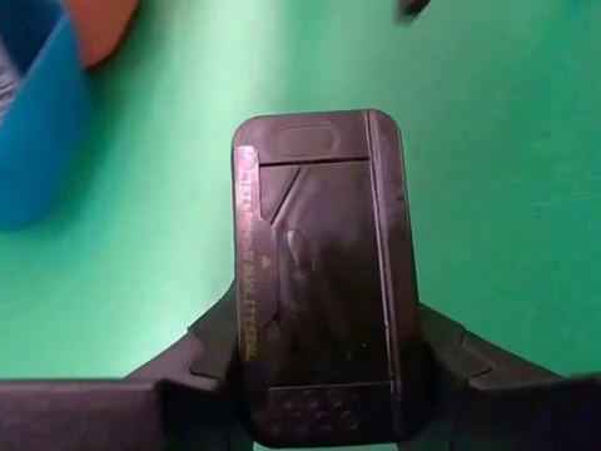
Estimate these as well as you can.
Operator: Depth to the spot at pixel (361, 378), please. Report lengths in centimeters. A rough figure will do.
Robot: 6 cm
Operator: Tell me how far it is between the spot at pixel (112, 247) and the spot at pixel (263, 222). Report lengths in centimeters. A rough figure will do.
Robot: 19 cm
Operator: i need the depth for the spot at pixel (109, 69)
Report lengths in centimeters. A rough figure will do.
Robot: 29 cm
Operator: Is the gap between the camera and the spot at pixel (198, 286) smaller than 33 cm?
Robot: yes
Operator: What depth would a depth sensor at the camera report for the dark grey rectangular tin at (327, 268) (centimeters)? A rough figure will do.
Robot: 7 cm
